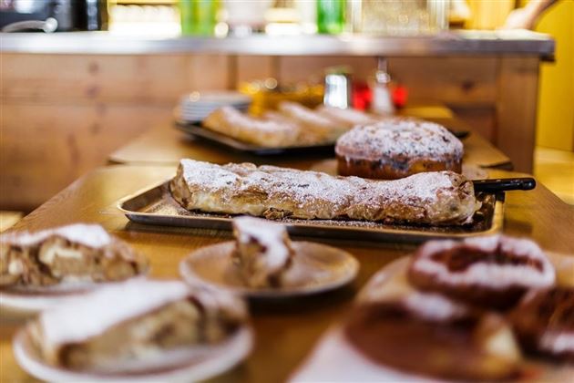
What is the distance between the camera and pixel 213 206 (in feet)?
3.61

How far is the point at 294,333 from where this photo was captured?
65cm

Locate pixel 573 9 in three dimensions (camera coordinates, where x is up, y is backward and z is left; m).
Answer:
(1.45, -6.28, -2.28)

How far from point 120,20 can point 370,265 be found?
18.9ft

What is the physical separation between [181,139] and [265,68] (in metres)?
1.23

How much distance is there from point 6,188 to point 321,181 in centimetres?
264

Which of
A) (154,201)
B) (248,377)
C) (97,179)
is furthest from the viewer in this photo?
(97,179)

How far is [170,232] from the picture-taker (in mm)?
991

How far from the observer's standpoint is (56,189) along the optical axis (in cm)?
342

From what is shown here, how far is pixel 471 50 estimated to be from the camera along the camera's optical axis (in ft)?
10.1

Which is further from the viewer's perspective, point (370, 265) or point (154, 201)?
point (154, 201)

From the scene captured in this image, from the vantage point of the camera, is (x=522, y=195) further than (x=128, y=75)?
No

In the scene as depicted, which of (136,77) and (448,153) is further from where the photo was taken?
(136,77)

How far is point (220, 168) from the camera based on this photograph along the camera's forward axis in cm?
118

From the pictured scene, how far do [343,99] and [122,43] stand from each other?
3.13 feet

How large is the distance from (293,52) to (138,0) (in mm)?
3555

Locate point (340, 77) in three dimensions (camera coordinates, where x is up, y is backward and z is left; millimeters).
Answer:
(392, -2703, -183)

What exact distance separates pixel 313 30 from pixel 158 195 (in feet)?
8.84

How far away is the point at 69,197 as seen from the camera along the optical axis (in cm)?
127

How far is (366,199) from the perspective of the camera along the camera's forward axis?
1056 millimetres

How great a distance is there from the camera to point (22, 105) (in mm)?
3336

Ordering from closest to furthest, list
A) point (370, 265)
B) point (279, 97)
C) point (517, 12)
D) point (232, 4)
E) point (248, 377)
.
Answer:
point (248, 377)
point (370, 265)
point (279, 97)
point (232, 4)
point (517, 12)

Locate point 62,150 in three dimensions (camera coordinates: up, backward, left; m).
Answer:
(0.17, -3.40, 0.97)
